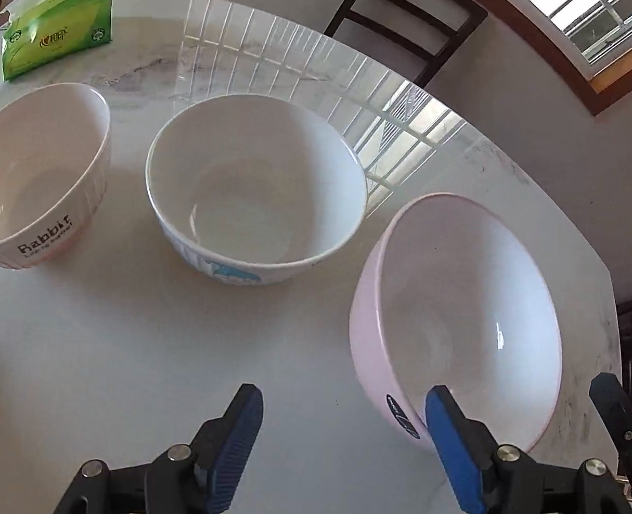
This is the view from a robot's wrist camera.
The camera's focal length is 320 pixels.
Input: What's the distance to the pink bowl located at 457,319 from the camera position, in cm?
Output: About 20.1 cm.
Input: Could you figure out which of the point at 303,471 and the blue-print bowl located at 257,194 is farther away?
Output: The blue-print bowl located at 257,194.
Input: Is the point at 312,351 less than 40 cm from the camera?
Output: Yes.
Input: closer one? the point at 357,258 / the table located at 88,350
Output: The table located at 88,350.
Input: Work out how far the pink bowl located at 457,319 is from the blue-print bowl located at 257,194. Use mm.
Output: About 158 mm.
